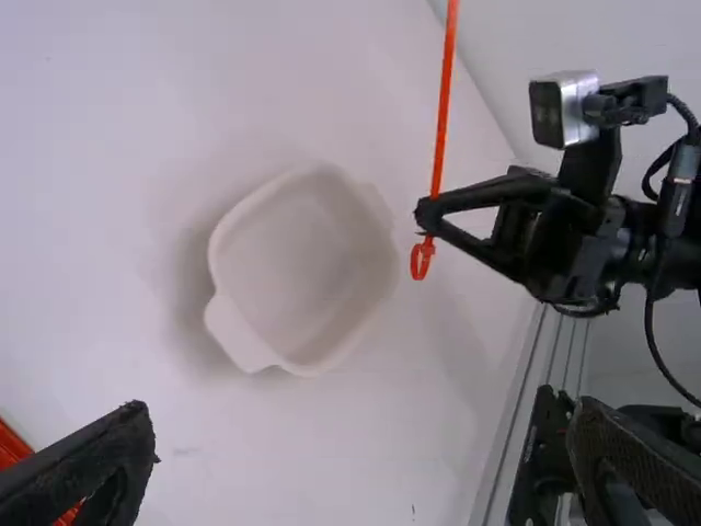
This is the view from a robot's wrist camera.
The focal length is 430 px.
How much farther away does the spot at column 151, row 289 sit than the spot at column 555, row 269? Answer: Roughly 0.040 m
between the spot at column 360, row 365 and the spot at column 338, row 114 which is further from camera Answer: The spot at column 338, row 114
For this image, determine the depth of the spot at column 288, row 389. Answer: Roughly 0.350 m
Is the camera closer to the spot at column 49, row 298 than to the spot at column 283, row 186? Answer: Yes
